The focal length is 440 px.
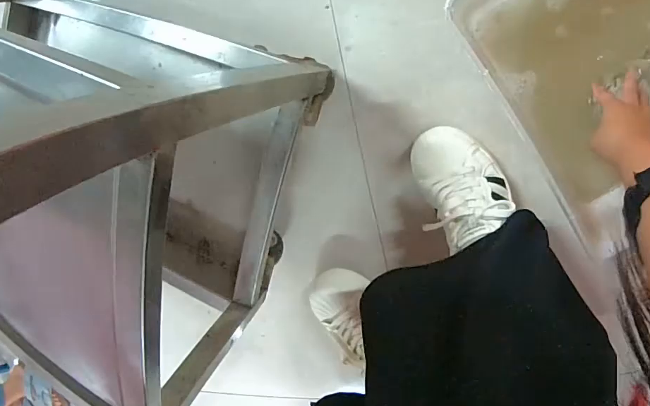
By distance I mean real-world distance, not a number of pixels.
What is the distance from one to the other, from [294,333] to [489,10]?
539 millimetres

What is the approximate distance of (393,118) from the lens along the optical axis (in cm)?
52.3

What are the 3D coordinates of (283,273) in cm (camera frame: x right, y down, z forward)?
(-6.3, 10.4, 64.7)

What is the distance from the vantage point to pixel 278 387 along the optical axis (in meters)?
0.715

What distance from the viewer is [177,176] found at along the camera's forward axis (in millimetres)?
545

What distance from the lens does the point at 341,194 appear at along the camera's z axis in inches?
22.74

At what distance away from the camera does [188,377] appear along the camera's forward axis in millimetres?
379

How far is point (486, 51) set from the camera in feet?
1.402

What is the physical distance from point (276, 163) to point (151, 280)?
8.21 inches

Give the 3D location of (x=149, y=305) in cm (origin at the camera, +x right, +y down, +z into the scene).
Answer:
(-10.7, 5.8, 24.0)

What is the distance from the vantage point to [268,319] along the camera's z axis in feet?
2.254

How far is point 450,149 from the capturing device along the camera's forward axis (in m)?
0.466

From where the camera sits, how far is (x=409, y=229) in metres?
0.569

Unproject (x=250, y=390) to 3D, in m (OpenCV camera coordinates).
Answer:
(-0.146, 0.332, 0.725)
